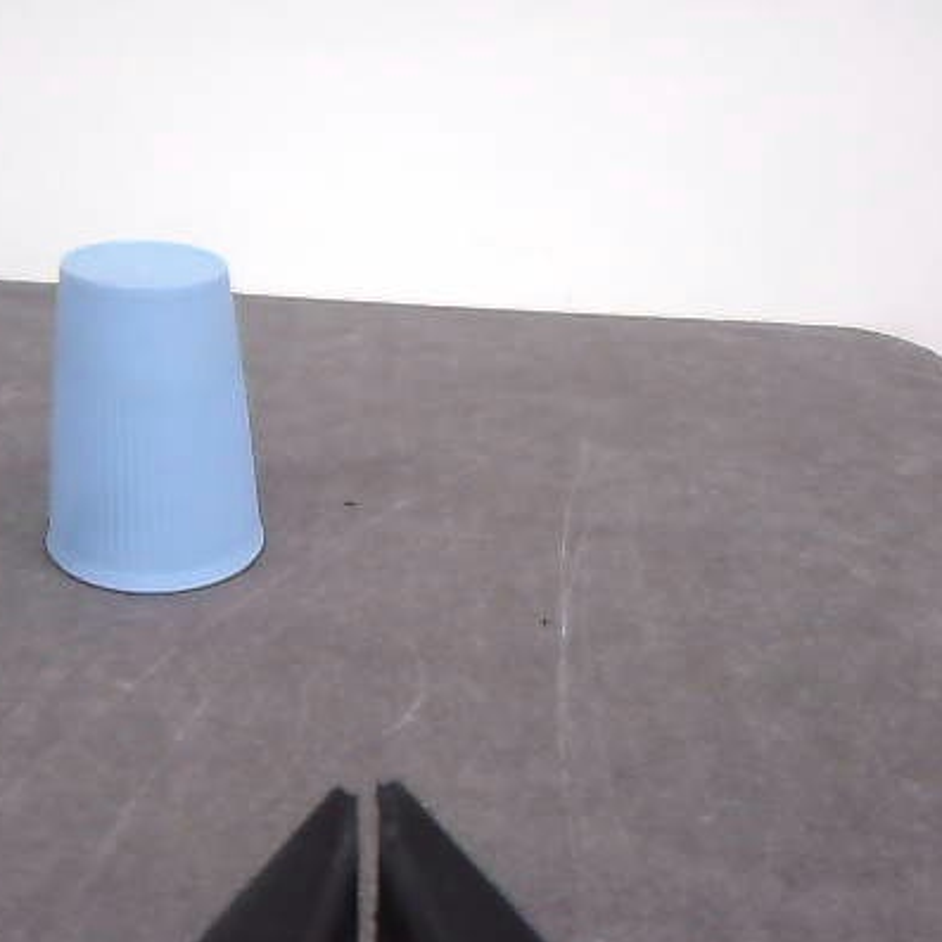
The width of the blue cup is 68 millimetres.
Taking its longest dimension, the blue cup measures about 123 millimetres.
